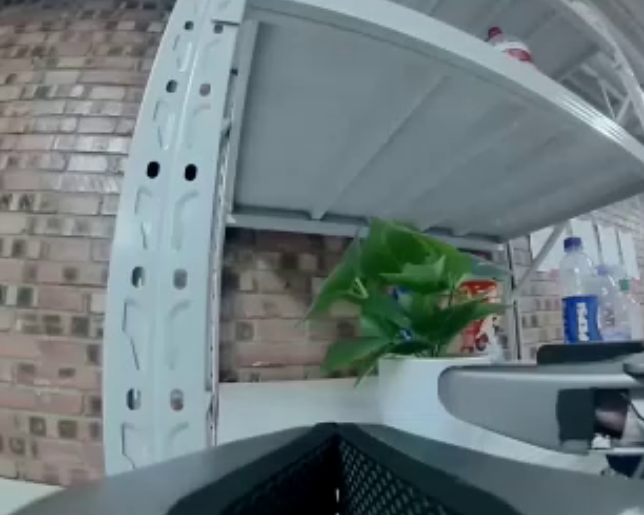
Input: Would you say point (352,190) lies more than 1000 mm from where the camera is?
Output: No.
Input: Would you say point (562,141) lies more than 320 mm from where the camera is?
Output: Yes.
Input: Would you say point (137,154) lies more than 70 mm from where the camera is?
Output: Yes.
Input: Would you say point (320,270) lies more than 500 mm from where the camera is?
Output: Yes.
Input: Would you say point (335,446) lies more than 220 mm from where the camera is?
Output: No.
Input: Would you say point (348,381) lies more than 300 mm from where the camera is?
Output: Yes.
